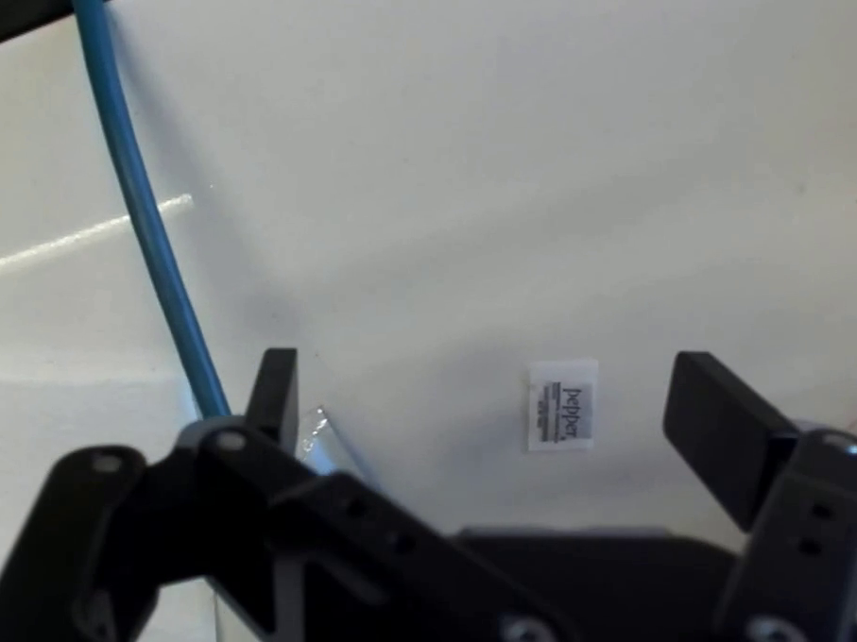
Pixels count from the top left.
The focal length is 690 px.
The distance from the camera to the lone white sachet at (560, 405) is 26.3cm.
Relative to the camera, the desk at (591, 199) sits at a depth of 23.2cm.
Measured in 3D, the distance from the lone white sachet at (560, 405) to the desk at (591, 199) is 7.9cm.
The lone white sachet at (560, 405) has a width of 2.6cm.
